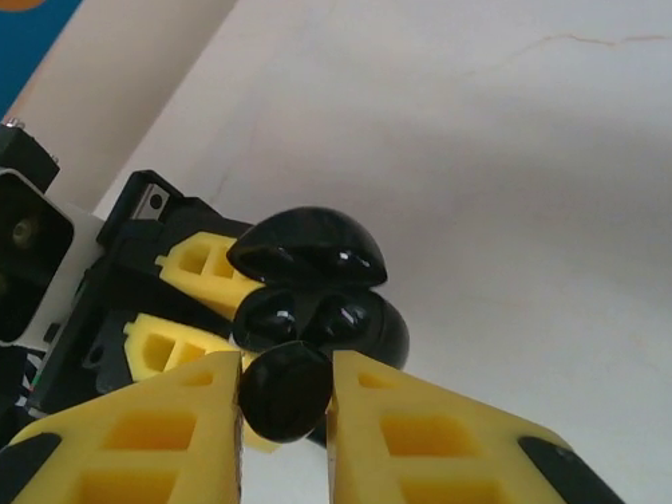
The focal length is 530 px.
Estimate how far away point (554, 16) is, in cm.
32.3
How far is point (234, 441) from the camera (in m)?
0.071
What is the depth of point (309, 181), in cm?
40.3
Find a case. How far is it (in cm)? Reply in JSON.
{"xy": [324, 318], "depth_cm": 13.6}
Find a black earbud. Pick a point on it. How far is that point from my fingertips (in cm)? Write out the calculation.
Where the fingertips would meet: at (287, 379), depth: about 9.4 cm
Black earbud: at (283, 394), depth: about 8.3 cm
Forward = object depth - fingertip depth = 8.3 - 9.4 = -1.1 cm
Right of the fingertips: about -0.1 cm
Down from the fingertips: about -0.2 cm
Total distance = sqrt(forward^2 + right^2 + down^2) = sqrt((-1.1)^2 + (-0.1)^2 + (-0.2)^2) = 1.1 cm
